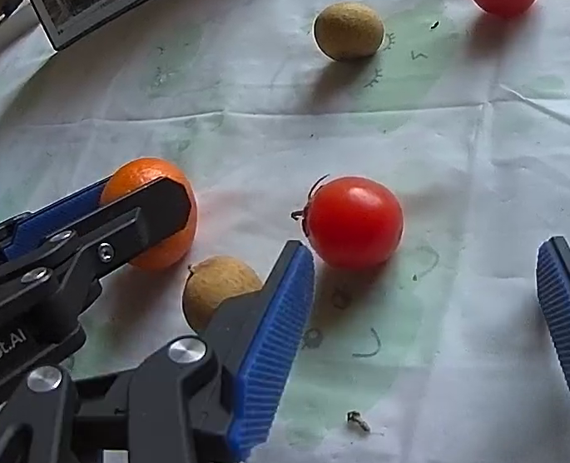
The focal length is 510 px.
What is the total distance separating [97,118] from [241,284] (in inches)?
7.66

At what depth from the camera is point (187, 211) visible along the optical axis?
0.573 feet

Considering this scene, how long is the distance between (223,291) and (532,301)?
8.4 centimetres

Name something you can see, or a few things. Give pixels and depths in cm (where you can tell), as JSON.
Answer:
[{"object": "tan round fruit", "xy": [214, 290]}, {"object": "red tomato", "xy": [355, 224], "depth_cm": 13.8}, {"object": "greenish fruit", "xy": [349, 32], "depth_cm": 18.8}]

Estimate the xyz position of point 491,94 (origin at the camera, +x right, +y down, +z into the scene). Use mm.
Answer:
(69, -45, 156)

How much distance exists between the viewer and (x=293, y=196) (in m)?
0.181

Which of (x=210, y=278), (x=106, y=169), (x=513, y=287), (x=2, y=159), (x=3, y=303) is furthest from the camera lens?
(x=2, y=159)

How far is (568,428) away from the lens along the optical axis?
9.9 centimetres

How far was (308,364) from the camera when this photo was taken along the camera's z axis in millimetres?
145

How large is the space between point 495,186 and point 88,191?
0.485 feet

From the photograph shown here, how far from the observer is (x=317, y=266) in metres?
0.160

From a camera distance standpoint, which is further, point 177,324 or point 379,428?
point 177,324

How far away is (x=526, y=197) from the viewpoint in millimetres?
132

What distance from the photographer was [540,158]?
0.444ft

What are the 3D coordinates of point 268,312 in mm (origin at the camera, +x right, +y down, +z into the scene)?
(-4, 16, 102)

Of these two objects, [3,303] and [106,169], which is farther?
[106,169]

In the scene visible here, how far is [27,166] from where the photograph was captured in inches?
12.51

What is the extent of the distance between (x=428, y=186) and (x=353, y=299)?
42mm
